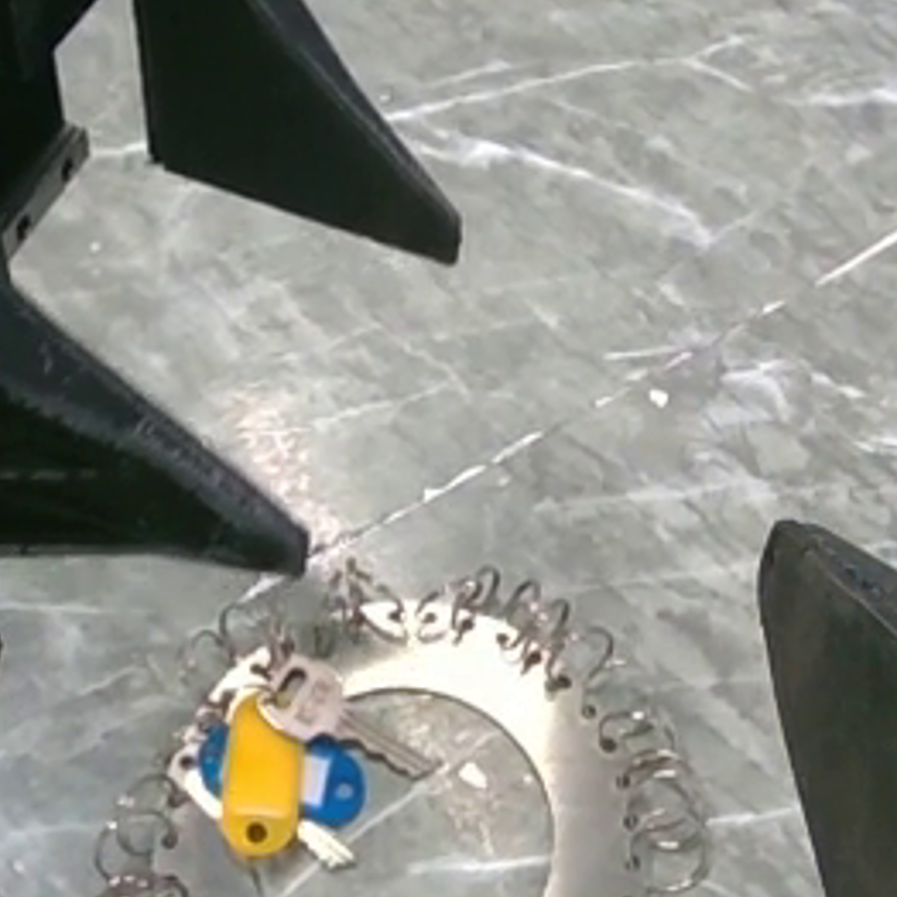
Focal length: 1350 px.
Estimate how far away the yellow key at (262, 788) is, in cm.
37.3
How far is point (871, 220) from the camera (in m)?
0.493
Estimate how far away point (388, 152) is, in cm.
29.1
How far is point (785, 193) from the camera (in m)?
0.499
